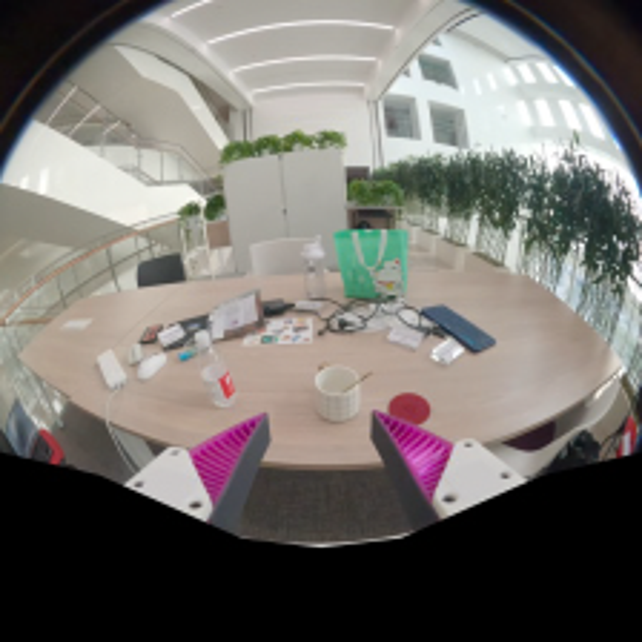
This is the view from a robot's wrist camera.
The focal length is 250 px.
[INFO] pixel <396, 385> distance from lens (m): 0.536
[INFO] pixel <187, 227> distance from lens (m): 3.048
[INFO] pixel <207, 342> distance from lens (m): 0.439
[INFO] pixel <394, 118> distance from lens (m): 5.269
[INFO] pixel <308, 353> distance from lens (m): 0.667
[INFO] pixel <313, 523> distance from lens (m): 0.940
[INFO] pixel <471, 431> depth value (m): 0.390
